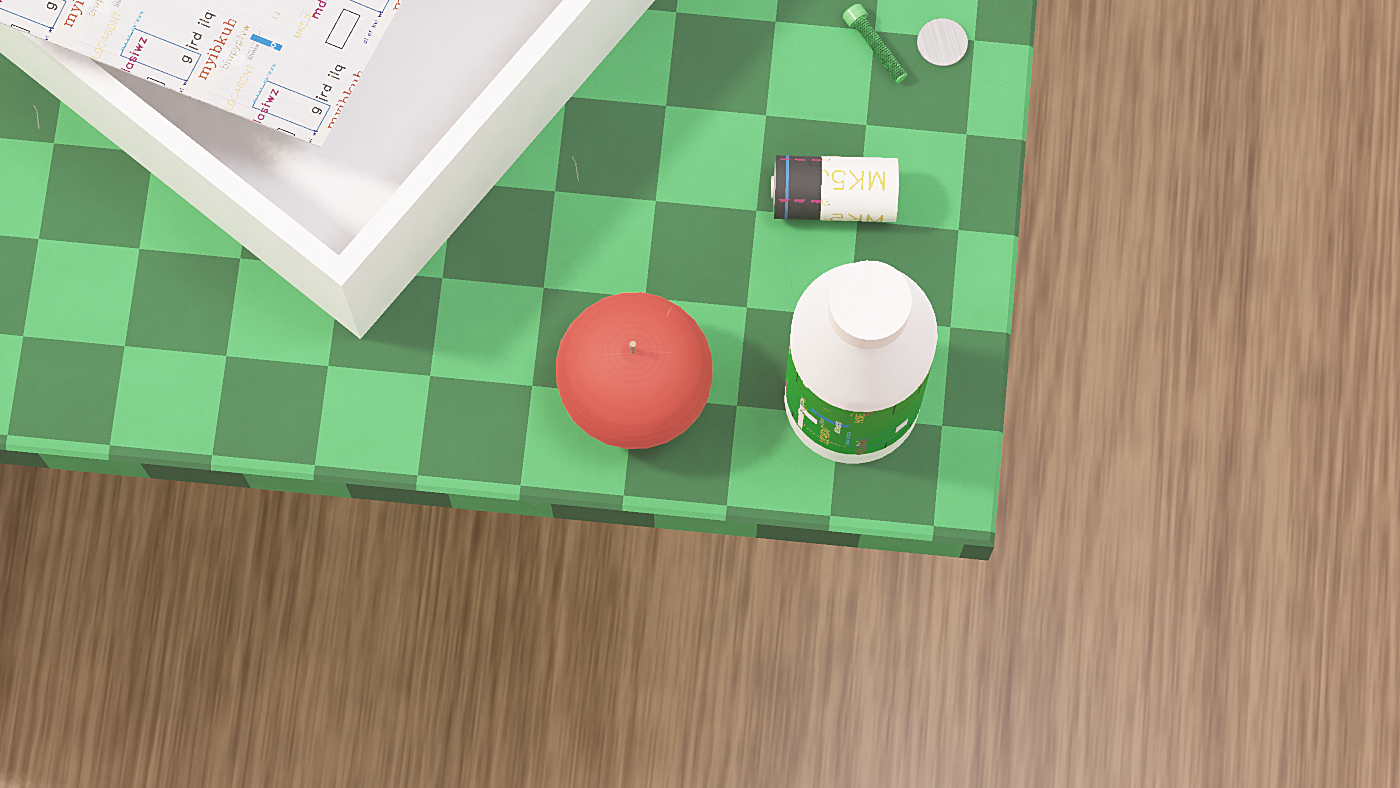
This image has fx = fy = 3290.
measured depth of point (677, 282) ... 1.34 metres.
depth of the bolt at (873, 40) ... 1.36 metres.
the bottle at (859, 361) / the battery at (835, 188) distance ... 0.13 metres.
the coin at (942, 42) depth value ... 1.37 metres.
